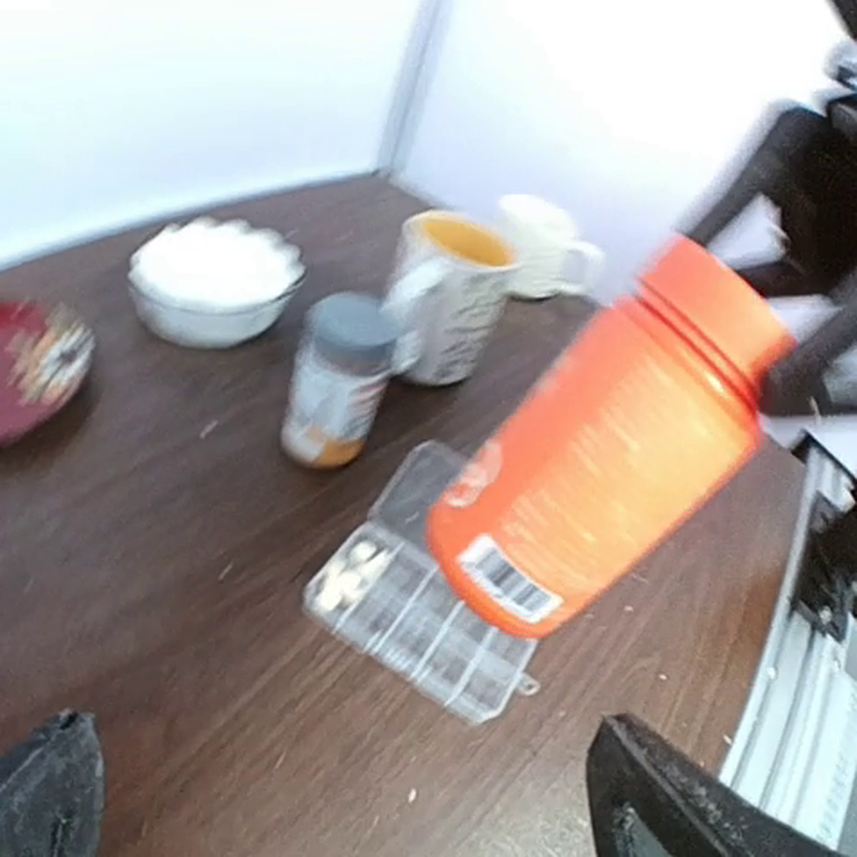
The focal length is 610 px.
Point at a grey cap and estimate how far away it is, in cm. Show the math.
Location: (353, 333)
Edges: (310, 329), (396, 329)
Span in pixels = 396 - 310 = 86 px
True span ≈ 5.1 cm
Distance = focal length × true span / span in pixels = 610 × 5.1 / 86 = 36.2 cm
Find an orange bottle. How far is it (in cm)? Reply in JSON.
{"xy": [641, 420], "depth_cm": 12.7}
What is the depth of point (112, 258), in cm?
53.3
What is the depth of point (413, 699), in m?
0.310
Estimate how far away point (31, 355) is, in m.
0.413
